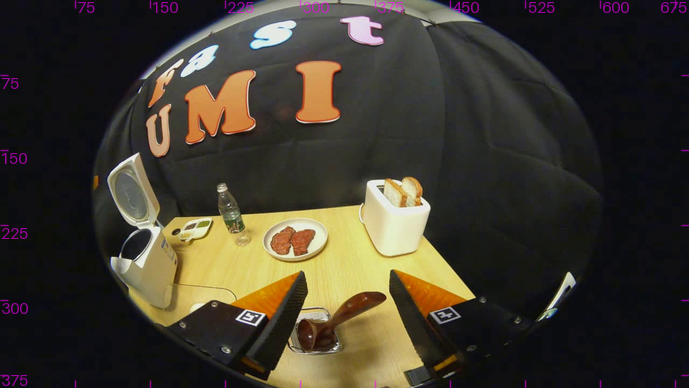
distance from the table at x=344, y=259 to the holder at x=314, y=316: 0.20 meters
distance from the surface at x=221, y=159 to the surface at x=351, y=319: 0.74 meters
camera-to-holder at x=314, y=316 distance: 0.26 meters
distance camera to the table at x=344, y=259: 0.43 meters
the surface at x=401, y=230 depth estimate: 0.38 meters
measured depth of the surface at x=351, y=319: 0.26 meters
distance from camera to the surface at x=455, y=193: 0.65 meters
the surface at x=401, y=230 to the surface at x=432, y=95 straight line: 0.68 meters
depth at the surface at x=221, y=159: 0.55 meters
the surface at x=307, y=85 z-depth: 0.49 meters
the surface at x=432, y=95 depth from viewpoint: 0.56 meters
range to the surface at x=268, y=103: 0.50 meters
